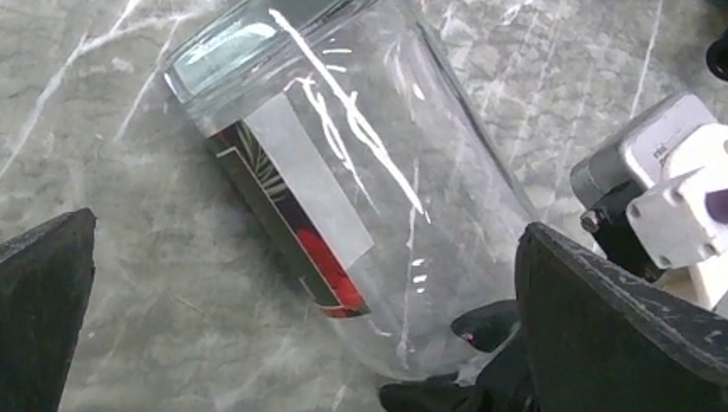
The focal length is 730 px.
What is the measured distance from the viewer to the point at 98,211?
0.879 feet

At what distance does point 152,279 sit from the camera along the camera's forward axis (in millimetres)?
277

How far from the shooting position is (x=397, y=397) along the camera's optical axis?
0.998 ft

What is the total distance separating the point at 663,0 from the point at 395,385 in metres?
0.345

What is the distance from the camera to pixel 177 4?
295 mm

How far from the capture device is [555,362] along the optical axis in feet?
0.417

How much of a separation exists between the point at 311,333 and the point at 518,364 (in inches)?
4.44

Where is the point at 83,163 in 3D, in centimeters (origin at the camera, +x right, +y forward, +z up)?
(-10.5, 26.7, 1.6)

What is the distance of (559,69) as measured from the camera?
1.398 ft

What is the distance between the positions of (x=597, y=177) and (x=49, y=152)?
0.621 feet

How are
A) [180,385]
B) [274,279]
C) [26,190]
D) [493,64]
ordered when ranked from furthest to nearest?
1. [493,64]
2. [274,279]
3. [180,385]
4. [26,190]

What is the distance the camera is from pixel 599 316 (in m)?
0.107

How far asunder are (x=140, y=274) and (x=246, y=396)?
6.4cm

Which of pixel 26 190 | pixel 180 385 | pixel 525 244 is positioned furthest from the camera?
pixel 180 385

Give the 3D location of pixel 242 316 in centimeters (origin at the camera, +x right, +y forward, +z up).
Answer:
(-4.9, 29.6, -4.4)

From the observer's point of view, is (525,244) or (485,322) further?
(485,322)

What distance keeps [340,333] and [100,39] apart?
0.503 feet

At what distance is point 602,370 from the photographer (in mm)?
106

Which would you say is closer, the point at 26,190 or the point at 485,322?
the point at 26,190

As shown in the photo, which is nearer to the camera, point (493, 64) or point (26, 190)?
point (26, 190)

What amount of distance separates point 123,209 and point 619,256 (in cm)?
17.6

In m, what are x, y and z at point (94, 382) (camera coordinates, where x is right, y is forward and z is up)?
(-0.096, 0.260, -0.063)

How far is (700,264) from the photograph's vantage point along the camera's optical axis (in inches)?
7.41
